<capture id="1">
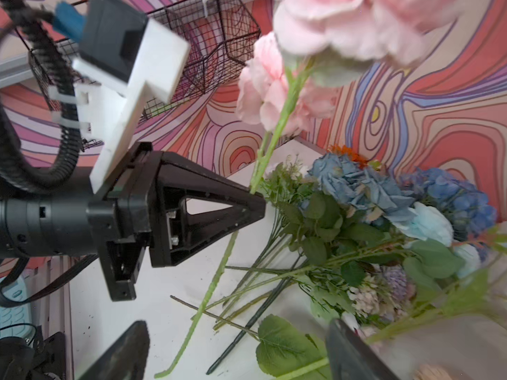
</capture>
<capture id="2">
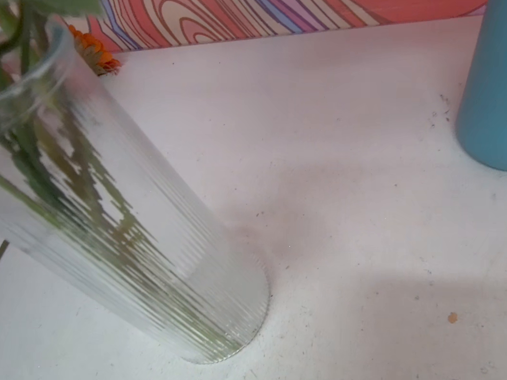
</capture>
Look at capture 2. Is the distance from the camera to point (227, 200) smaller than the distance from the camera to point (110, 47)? Yes.
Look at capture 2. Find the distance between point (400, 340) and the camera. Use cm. I'd estimate 20.4cm.
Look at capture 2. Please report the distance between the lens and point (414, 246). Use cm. 24.0cm.
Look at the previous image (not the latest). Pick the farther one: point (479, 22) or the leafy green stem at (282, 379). Point (479, 22) is more distant.
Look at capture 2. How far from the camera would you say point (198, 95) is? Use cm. About 46.6cm.
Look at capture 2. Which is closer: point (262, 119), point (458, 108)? Closer: point (458, 108)
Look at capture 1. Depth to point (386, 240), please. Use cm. Point (386, 240) sits about 35.3cm away.
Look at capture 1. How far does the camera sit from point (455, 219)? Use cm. Roughly 42.0cm.
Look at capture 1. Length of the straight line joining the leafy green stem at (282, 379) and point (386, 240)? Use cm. Best guess: 22.8cm.
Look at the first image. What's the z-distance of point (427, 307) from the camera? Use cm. It's roughly 32.9cm from the lens.
